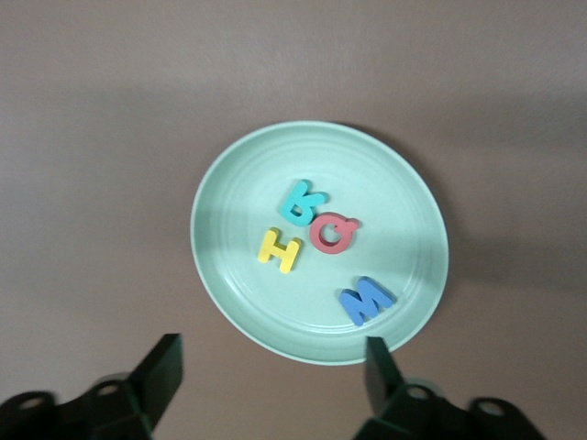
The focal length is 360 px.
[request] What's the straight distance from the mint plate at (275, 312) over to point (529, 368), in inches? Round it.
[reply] Just about 8 inches.
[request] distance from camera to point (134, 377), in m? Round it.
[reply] Approximately 0.12 metres.
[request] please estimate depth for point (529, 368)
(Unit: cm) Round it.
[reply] It's about 28 centimetres away.
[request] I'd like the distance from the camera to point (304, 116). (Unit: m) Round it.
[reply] It's about 0.26 metres away.
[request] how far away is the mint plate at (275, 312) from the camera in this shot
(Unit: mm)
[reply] 317 millimetres.
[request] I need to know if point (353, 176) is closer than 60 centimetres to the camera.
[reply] Yes.
